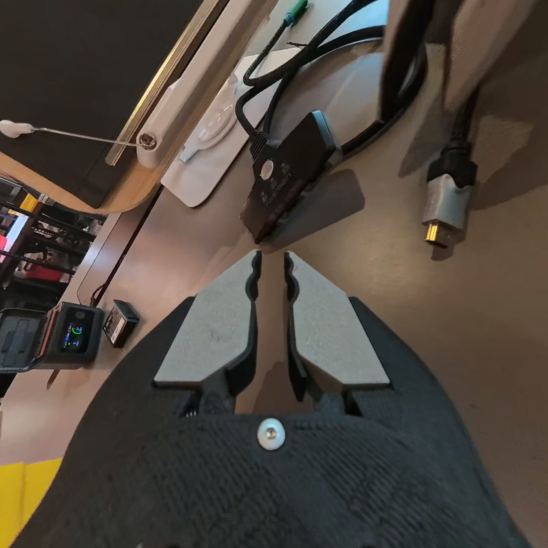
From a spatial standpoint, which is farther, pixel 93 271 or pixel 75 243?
pixel 75 243

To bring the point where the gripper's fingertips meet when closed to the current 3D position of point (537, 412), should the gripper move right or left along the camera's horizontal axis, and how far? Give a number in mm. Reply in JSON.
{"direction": "right", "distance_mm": 102}

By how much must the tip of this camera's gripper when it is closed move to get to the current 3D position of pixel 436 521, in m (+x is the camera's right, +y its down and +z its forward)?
(0.028, 0.057, -0.114)

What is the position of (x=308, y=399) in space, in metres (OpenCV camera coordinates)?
(0.020, 0.074, 0.136)

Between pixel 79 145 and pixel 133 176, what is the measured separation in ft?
0.126

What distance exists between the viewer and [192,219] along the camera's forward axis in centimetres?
28.0

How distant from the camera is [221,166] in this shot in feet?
0.910

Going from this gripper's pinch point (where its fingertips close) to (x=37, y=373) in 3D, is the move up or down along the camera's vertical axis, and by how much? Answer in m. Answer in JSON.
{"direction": "down", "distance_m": 0.184}

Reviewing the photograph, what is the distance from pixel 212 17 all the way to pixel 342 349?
0.807 ft

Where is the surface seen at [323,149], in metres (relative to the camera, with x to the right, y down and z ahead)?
(0.030, -0.074, 0.138)

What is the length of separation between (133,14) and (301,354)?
25.2cm

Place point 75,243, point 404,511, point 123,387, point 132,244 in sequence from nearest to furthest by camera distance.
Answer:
point 404,511 → point 123,387 → point 132,244 → point 75,243

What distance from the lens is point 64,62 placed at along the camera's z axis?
159 mm

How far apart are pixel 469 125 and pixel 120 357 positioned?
14.28 inches

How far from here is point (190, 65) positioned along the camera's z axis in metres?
0.163

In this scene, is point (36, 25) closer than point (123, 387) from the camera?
No

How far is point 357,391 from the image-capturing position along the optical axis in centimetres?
6.2

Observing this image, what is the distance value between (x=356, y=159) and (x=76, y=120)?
0.684 feet

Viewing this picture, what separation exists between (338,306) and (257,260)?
5.1 centimetres

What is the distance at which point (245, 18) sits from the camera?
17.0cm

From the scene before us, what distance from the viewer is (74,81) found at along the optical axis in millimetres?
162

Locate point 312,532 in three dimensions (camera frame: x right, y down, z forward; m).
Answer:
(0.006, 0.043, 0.038)

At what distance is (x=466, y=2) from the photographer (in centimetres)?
8.2

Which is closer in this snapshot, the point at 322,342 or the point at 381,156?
the point at 322,342

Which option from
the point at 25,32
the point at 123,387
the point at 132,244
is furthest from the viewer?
the point at 132,244

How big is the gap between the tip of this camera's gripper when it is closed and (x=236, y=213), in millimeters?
103

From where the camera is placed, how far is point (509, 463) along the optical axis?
0.088m
